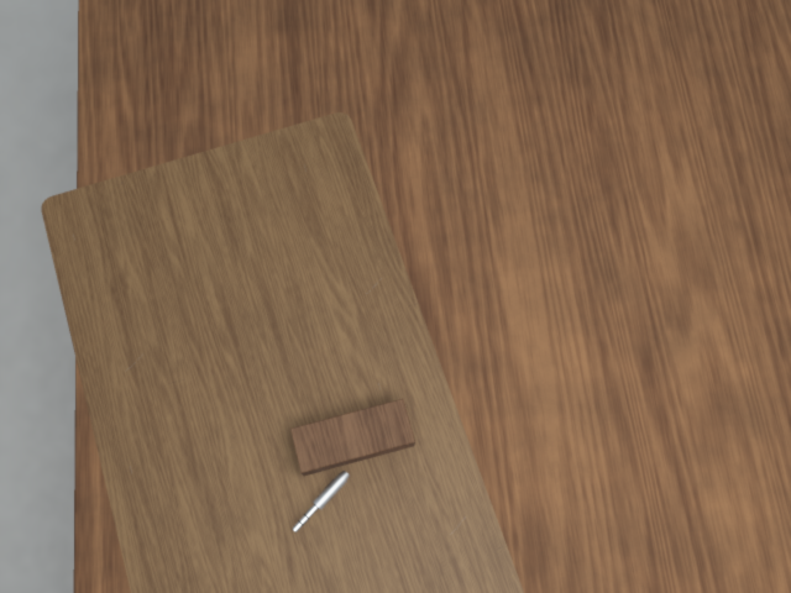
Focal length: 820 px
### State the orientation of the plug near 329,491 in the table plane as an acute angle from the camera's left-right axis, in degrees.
Approx. 47 deg

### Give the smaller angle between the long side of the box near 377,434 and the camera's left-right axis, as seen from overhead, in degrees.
Approx. 15 deg

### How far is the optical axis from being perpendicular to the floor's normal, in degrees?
Approx. 73 deg

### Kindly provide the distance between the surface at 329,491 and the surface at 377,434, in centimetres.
Approx. 6.9 cm

